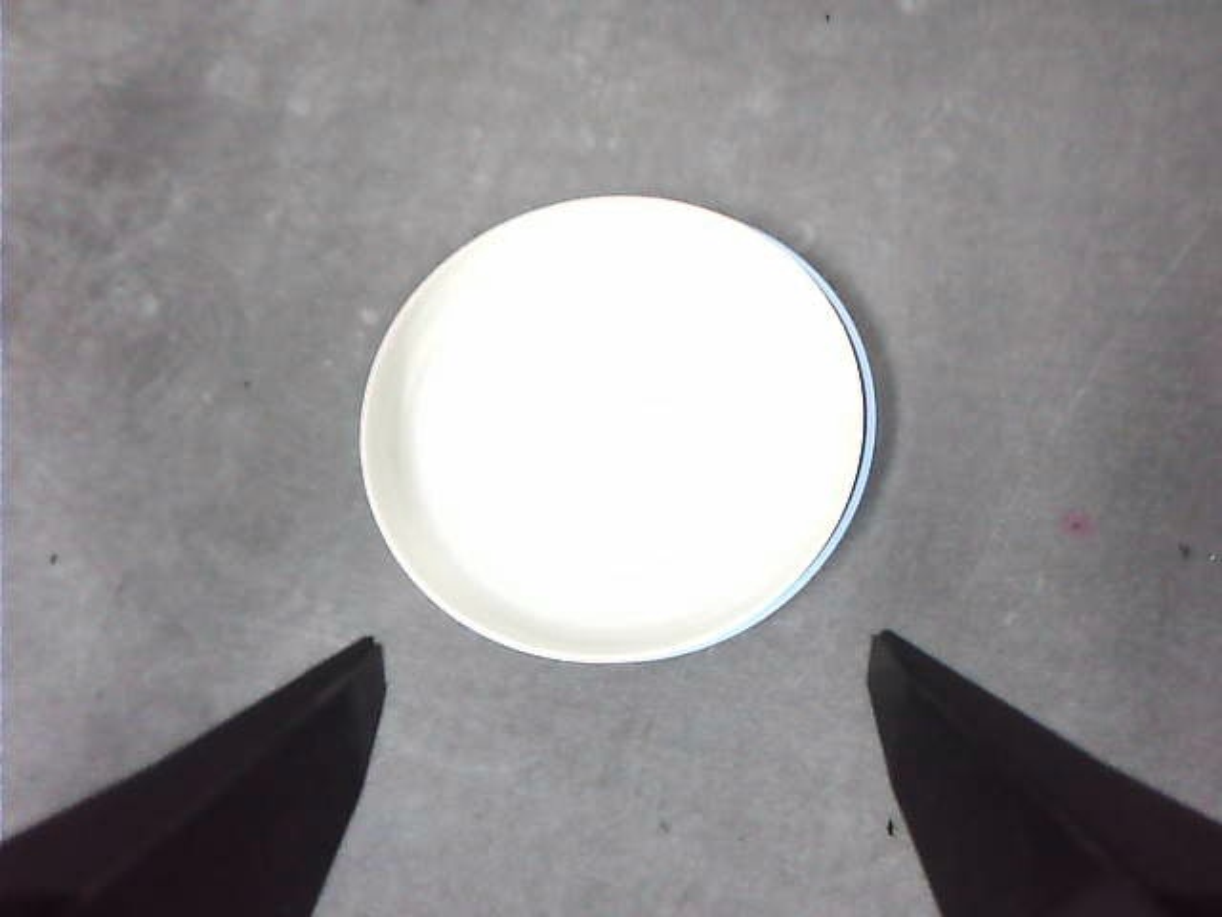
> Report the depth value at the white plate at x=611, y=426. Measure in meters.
About 0.37 meters
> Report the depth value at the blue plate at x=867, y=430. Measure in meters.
About 0.34 meters
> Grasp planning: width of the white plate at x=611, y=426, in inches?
About 9 inches
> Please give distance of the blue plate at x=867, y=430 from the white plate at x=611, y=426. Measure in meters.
About 0.11 meters
